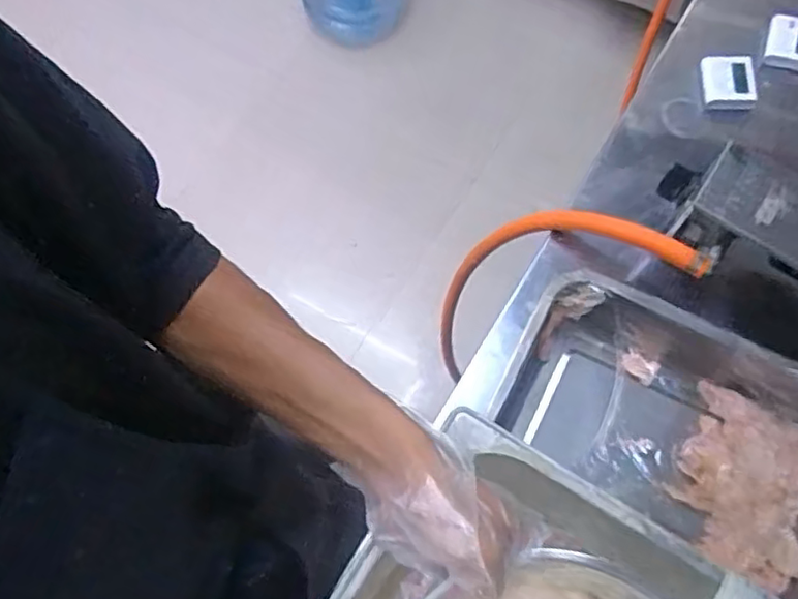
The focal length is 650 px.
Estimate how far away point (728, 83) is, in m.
0.695
